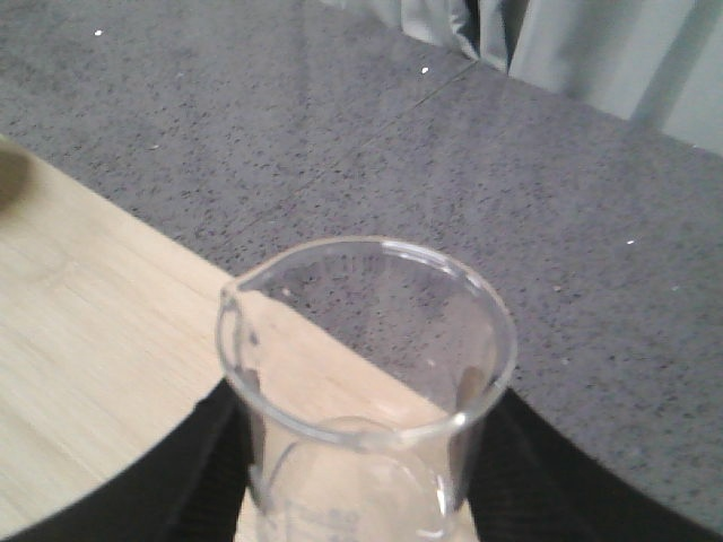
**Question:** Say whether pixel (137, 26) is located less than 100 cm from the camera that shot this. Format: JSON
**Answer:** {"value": true}

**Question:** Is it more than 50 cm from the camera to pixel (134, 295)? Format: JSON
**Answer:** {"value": false}

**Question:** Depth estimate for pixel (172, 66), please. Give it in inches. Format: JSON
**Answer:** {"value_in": 16.7}

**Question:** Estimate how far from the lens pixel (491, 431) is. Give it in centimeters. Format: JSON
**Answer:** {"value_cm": 9.6}

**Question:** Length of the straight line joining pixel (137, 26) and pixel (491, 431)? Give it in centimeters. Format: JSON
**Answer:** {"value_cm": 48.1}

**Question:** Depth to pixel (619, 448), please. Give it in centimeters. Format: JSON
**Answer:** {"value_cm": 23.4}

